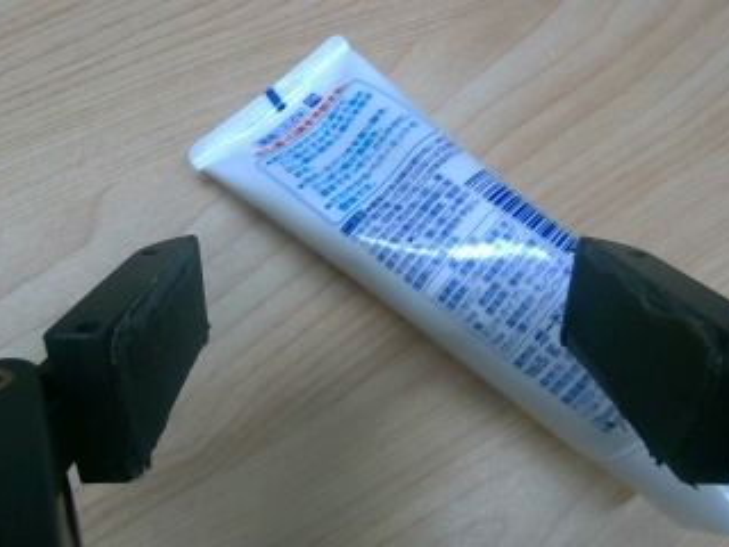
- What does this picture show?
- A white plastic tube with blue printed text lies on a wood-grain surface, with two black gripper fingers in the foreground.
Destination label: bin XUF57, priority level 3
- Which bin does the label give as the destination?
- The label gives bin XUF57 as the destination.
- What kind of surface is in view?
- A light wood-grain surface.
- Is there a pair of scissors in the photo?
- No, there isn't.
- Do you think the spot at [156, 80] or the spot at [618, 434] is closer to the camera?
- The spot at [618, 434].
- Which is nearer to us in this shot, the tube at [436, 249] or the spot at [158, 263]?
- The spot at [158, 263].
- The spot at [89, 315] — depth?
- 70mm.
